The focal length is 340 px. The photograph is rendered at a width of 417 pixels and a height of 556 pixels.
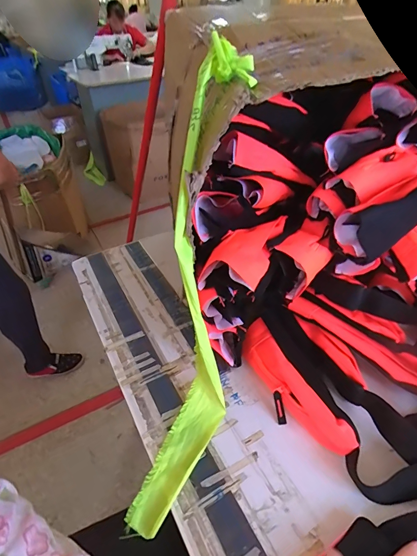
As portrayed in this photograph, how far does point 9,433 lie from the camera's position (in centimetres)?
125.2

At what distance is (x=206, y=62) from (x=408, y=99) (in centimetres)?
36.1

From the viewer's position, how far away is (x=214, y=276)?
1.586ft

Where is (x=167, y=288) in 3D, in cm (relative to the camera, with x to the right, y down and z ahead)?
(-8.6, 2.2, 71.5)

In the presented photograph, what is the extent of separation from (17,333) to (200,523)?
1150 millimetres

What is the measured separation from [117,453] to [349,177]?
115.0 centimetres

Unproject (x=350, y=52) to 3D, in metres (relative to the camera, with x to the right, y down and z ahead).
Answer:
(0.163, -0.259, 0.392)

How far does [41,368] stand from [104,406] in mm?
308

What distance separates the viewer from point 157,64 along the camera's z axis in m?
0.742

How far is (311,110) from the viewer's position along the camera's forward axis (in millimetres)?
637

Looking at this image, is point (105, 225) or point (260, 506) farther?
point (105, 225)

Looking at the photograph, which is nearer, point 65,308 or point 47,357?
point 47,357

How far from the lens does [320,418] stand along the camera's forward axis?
44.7 cm

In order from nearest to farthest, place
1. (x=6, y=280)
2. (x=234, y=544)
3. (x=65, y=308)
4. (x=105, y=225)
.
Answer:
(x=234, y=544), (x=6, y=280), (x=65, y=308), (x=105, y=225)

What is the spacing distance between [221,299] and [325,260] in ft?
0.596

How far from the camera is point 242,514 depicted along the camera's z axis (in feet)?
1.335

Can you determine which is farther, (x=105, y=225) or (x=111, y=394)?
(x=105, y=225)

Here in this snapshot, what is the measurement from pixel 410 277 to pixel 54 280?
5.384 ft

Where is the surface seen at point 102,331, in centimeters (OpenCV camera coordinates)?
(-19.7, 10.0, 63.6)

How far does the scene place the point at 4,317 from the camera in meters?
1.239

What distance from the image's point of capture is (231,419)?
50.0cm

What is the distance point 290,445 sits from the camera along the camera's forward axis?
46.5 cm

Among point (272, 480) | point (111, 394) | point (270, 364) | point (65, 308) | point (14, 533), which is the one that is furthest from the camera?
point (65, 308)
